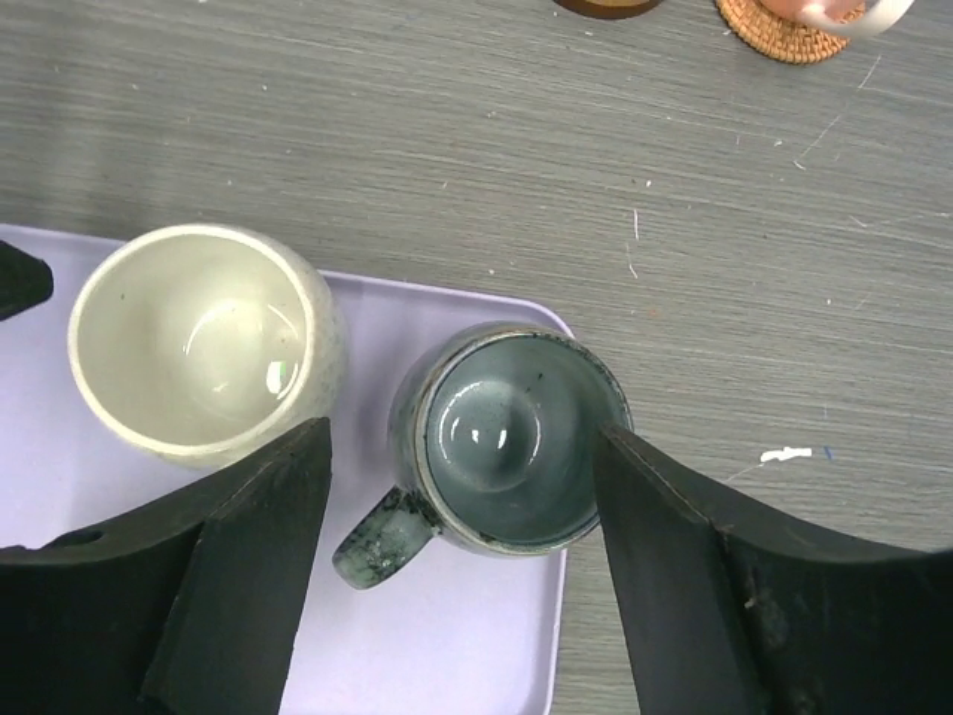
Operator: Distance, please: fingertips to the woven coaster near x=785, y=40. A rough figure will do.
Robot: Close to 0.33 m.
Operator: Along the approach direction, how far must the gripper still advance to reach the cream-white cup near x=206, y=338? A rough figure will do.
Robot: Looks like 0.10 m.
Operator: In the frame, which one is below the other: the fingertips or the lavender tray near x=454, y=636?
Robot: The lavender tray near x=454, y=636 appears below the fingertips in the frame.
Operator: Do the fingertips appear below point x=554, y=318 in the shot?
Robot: Yes.
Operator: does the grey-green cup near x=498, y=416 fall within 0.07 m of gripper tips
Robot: no
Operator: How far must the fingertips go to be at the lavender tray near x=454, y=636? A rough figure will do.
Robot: 0.17 m away.
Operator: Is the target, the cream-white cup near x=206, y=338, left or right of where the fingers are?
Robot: Easy: left.
